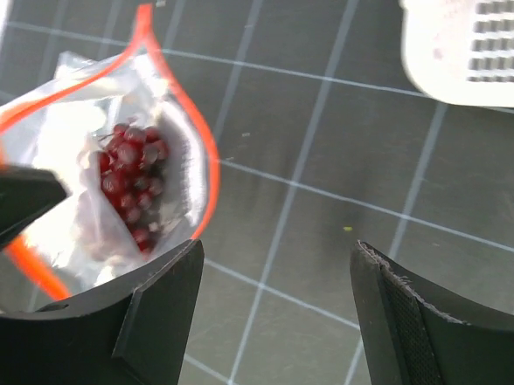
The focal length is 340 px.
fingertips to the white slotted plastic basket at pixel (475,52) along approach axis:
20.3 cm
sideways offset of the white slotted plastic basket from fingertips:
Right 16.5 cm
